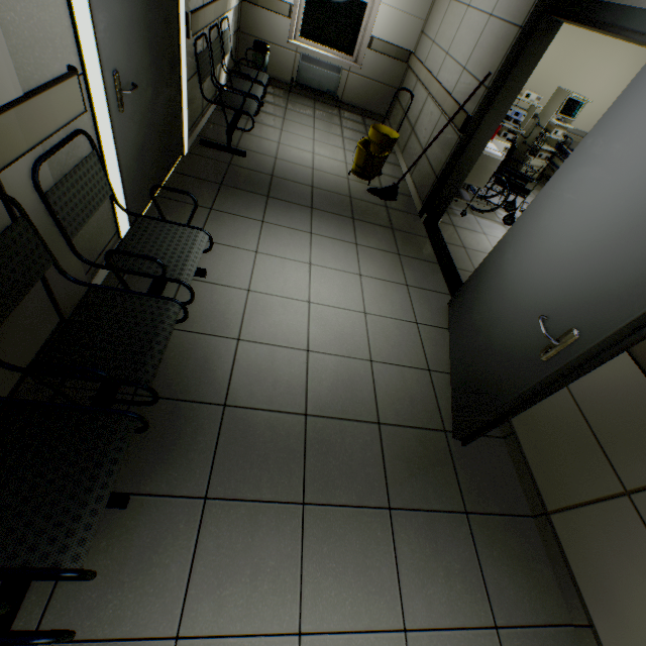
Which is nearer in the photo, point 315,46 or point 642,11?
point 642,11

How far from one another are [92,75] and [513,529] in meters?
3.50

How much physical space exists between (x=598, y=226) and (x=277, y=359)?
6.49ft

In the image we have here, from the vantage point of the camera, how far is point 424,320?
2.97m

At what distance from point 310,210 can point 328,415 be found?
2.43 metres

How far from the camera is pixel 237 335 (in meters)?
2.29

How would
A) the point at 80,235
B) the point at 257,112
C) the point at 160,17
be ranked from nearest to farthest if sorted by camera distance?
1. the point at 80,235
2. the point at 160,17
3. the point at 257,112

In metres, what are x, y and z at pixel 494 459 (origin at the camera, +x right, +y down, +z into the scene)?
(1.18, 0.94, 2.23)

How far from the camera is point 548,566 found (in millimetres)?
1869

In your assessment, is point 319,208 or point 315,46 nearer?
point 319,208

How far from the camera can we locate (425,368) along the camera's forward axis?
8.49 feet

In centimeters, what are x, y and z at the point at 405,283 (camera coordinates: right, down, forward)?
(83, -40, 326)

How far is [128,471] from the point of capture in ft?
5.22

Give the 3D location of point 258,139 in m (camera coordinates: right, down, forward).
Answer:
(-0.88, -2.52, 4.44)

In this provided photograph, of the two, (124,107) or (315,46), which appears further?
(315,46)

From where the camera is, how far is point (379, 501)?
1837 mm

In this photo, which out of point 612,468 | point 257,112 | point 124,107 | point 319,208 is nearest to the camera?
point 612,468

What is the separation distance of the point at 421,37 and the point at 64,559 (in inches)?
298

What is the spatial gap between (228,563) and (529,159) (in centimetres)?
790

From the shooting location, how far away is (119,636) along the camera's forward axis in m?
1.25

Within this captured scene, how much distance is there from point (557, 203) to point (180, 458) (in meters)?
2.71

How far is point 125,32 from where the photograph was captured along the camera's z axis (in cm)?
198

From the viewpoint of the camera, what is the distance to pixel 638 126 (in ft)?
5.41
